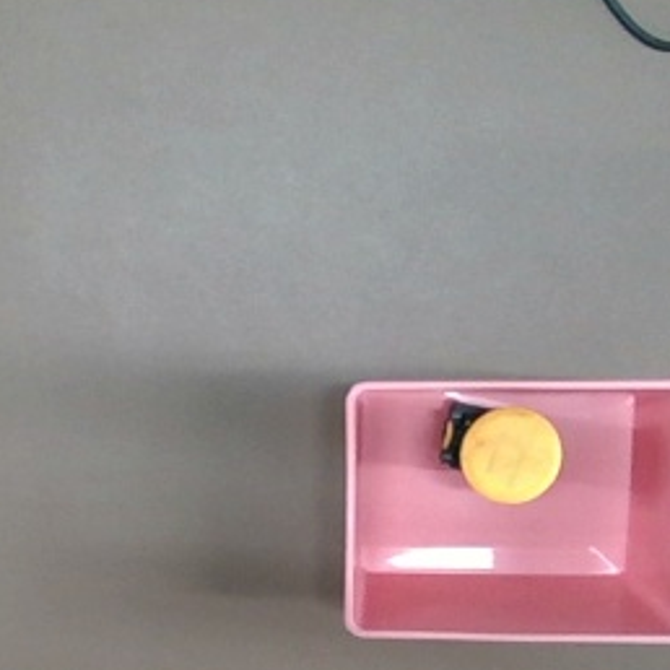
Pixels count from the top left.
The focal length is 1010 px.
The pink box and the yellow button: which is further from the camera? Reply in plain English.
=> It's the pink box.
What does the yellow button measure across (centimeters)? Round it. Reply in plain English.
=> 4 centimeters wide.
